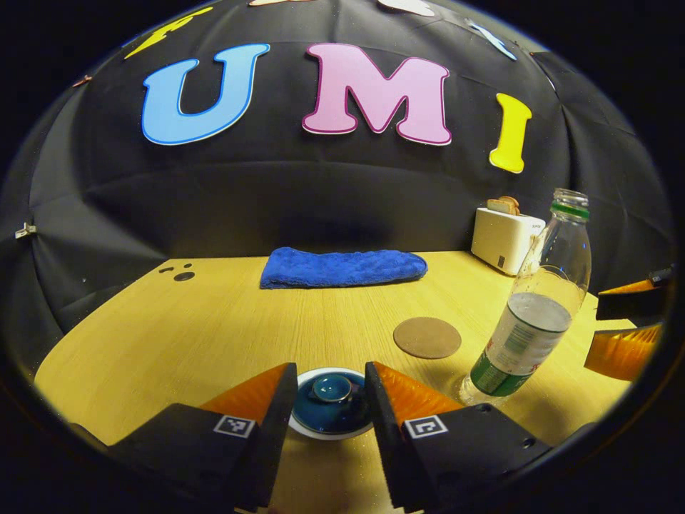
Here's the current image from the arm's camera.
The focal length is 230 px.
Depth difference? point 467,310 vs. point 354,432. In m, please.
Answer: 0.230
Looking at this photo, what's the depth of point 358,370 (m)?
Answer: 0.223
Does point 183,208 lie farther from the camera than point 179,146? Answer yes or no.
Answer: Yes
